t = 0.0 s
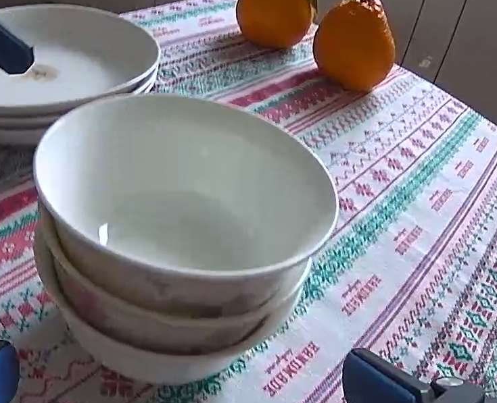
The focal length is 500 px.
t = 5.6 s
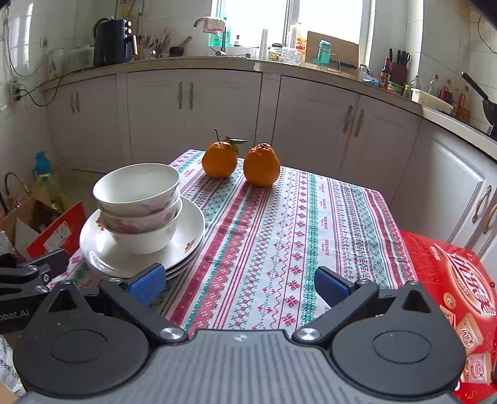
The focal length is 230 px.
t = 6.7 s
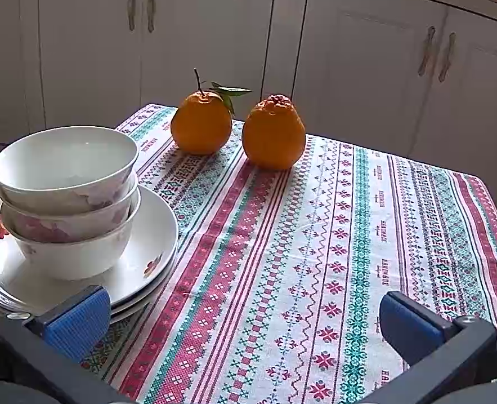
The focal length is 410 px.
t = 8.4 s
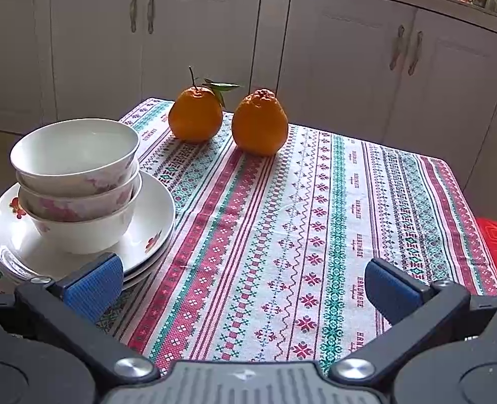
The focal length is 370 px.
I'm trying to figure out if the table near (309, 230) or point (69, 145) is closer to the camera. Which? point (69, 145)
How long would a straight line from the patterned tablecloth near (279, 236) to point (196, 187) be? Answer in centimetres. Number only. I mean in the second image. 20.7
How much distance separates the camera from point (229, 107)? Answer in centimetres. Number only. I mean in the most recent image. 121.4
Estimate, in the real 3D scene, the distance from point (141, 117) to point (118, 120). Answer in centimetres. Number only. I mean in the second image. 17.5
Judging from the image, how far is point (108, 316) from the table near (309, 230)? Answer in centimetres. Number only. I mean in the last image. 23.5
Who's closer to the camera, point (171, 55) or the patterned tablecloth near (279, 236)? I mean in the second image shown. patterned tablecloth near (279, 236)
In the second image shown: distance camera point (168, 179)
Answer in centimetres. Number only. 28.7
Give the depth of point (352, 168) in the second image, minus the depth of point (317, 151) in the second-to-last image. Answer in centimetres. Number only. 49.8
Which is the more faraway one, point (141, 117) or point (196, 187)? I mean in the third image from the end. point (141, 117)
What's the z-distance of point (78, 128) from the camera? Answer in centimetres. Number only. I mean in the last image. 31.9
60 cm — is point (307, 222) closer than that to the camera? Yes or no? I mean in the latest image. Yes.
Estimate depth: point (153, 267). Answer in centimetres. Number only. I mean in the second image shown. 12.3
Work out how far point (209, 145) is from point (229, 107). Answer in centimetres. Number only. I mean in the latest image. 70.4
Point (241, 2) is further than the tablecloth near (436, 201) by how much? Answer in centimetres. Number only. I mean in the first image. 12.4
